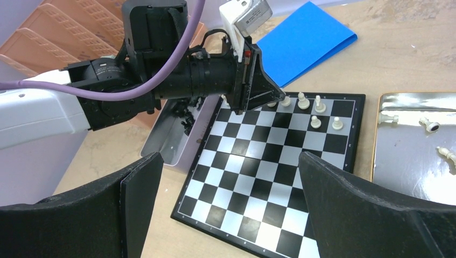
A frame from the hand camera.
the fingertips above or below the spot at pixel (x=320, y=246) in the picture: above
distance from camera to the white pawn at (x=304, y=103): 404 mm
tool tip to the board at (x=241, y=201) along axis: 68 mm
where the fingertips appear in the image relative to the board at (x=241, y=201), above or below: above
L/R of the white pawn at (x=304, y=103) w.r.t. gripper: right
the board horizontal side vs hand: right
